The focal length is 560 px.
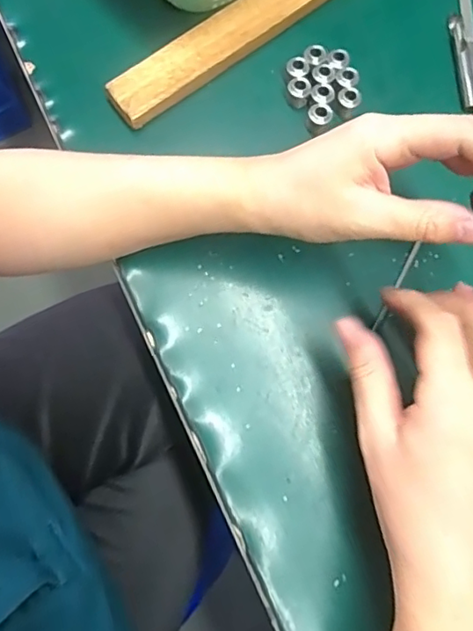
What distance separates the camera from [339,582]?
335mm

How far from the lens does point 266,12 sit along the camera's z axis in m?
0.364

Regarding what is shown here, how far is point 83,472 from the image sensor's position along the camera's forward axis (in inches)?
17.47

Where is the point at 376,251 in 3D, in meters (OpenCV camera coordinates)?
(0.090, -0.046, 0.363)

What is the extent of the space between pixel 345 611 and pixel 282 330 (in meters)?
0.144

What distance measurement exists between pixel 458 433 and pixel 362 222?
0.097 metres

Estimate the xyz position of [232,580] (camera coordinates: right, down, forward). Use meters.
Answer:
(-0.008, 0.410, 1.055)

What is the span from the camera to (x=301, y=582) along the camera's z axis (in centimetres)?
33.5

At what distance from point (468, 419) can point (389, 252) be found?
0.135 meters

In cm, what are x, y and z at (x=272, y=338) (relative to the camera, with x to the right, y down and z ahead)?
(2.1, 0.8, 35.3)

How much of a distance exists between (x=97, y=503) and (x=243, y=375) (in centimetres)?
19.2

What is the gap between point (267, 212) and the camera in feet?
0.904

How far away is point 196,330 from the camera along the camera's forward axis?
35.2 centimetres

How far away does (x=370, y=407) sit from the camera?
0.282 meters

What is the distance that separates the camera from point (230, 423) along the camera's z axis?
343 millimetres

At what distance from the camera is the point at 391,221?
25.4 cm

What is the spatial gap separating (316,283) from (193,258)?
7.8 centimetres
